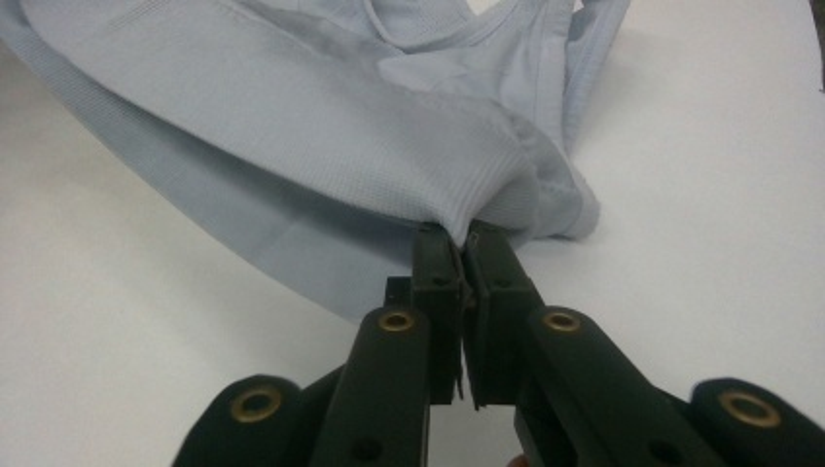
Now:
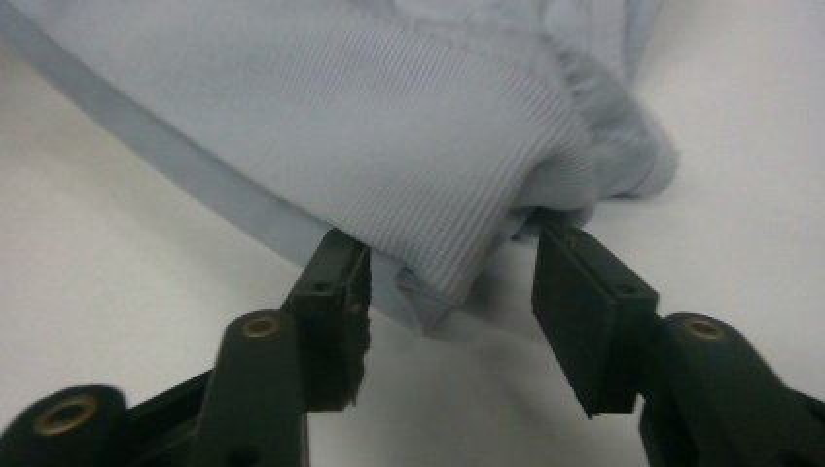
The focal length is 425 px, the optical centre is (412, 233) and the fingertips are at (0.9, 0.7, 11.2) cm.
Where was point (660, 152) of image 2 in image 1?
[586, 201]
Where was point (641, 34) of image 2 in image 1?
[577, 111]
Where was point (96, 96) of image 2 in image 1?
[122, 134]
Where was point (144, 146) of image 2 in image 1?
[160, 180]
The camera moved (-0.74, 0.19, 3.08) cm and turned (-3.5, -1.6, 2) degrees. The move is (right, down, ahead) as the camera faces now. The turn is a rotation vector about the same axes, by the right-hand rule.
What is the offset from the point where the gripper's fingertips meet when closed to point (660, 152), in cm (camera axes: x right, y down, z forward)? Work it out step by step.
In image 1: (586, 201)
Lens distortion: small
Corrected for the turn = (586, 201) rotated by (3.5, 1.6, -2) degrees = (600, 168)
Disparity in x = 600 - 660 = -60 px
Pixels from centre = 600 - 412 = 188 px
Depth = (focal length × move right - pixels from centre × move ahead) / disparity = (425 × (-0.74) - 188 × 3.08) / (-60) = (-314.5 - 579.04) / (-60) = -893.54 / (-60) = 14.9 cm
Right of the camera = (x - centre x) × depth / focal length = (660 - 412) × 14.9 / 425 = 8.7 cm
Down from the camera = (y - centre y) × depth / focal length = (152 - 233) × 14.9 / 425 = -2.8 cm
Offset = (right, down, depth) - fingertips = (8.7, -2.8, 14.9) - (0.9, 0.7, 11.2) = (7.8, -3.5, 3.7) cm
Between the fingers? no
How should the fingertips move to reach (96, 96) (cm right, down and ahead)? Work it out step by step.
In image 1: (122, 134)
Lens distortion: small
Corrected for the turn = (122, 134) rotated by (3.5, 1.6, -2) degrees = (131, 118)
Disparity in x = 131 - 96 = 35 px
Pixels from centre = 131 - 412 = -281 px
Depth = (focal length × move right - pixels from centre × move ahead) / disparity = (425 × (-0.74) - (-281) × 3.08) / 35 = (-314.5 - (-865.48)) / 35 = 550.98 / 35 = 15.7 cm
Right of the camera = (x - centre x) × depth / focal length = (96 - 412) × 15.7 / 425 = -11.7 cm
Down from the camera = (y - centre y) × depth / focal length = (96 - 233) × 15.7 / 425 = -5.1 cm
Offset = (right, down, depth) - fingertips = (-11.7, -5.1, 15.7) - (0.9, 0.7, 11.2) = (-12.6, -5.8, 4.5) cm
Between the fingers? no
